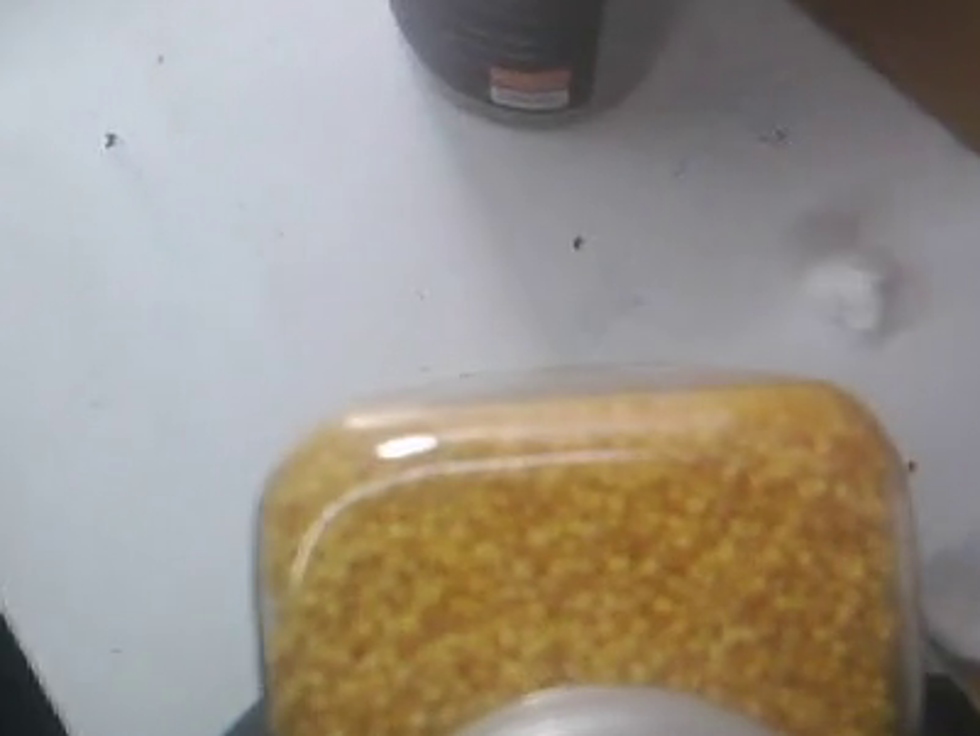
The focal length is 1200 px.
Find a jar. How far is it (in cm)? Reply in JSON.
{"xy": [536, 13], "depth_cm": 22.5}
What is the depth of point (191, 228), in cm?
30.9
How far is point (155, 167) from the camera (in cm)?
31.0
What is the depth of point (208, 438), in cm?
30.7
